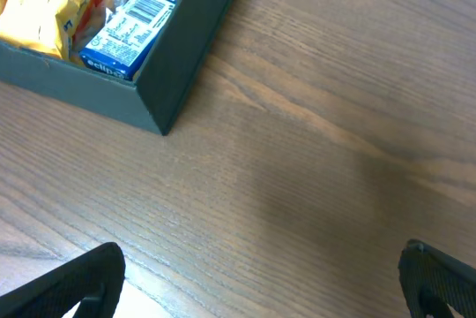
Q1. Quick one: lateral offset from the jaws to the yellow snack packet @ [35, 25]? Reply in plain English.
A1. 14.9 cm to the left.

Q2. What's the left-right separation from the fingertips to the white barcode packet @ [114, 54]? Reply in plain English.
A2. 9.9 cm to the left or so.

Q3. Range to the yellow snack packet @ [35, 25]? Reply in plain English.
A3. Estimated at 18.7 cm.

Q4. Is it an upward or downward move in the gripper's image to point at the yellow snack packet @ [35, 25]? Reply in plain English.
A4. I'd say up.

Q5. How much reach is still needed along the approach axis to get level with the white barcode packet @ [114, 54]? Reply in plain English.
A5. The white barcode packet @ [114, 54] is 13.2 cm ahead.

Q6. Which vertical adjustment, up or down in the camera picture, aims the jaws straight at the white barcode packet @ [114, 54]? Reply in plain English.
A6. Nudge it up.

